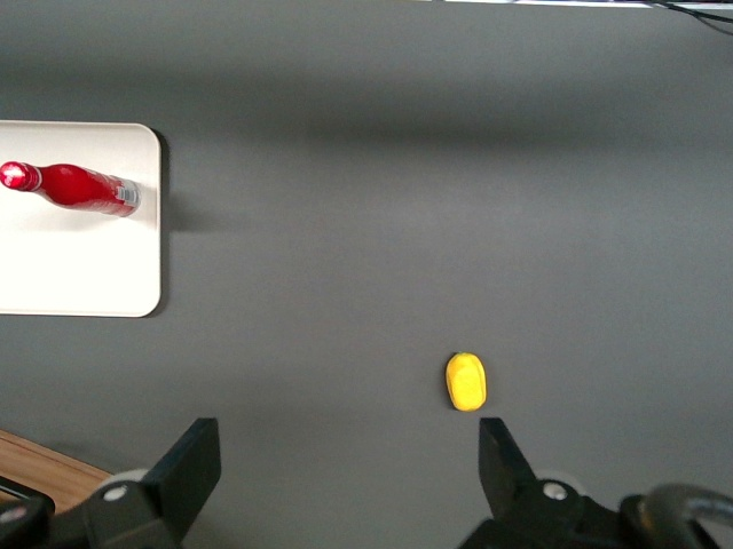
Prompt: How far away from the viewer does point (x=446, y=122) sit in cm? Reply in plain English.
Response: Close to 60.3 centimetres.

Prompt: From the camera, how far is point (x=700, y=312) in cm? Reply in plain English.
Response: I'd estimate 61.8 centimetres.

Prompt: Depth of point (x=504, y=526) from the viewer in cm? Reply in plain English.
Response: 7.8 centimetres from the camera.

